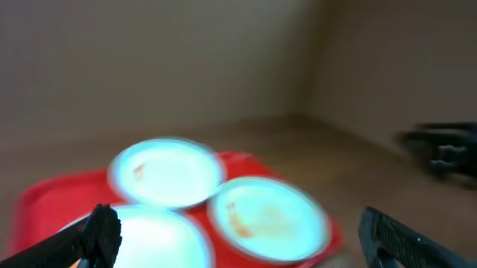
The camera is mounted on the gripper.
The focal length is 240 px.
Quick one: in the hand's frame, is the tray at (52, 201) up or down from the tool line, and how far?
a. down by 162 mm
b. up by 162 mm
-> a. down by 162 mm
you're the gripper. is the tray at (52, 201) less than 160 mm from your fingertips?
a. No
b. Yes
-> a. No
